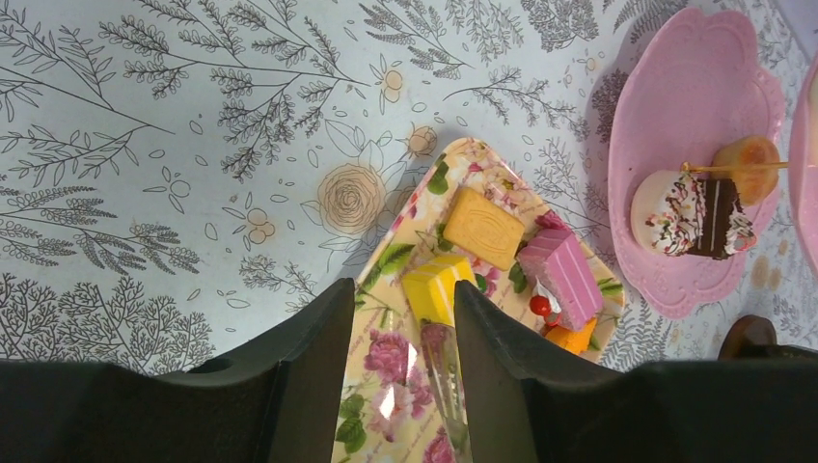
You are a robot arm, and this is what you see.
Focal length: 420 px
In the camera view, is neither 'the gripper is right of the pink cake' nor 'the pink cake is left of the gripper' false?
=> No.
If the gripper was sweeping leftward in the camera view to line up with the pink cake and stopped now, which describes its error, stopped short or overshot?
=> Overshot.
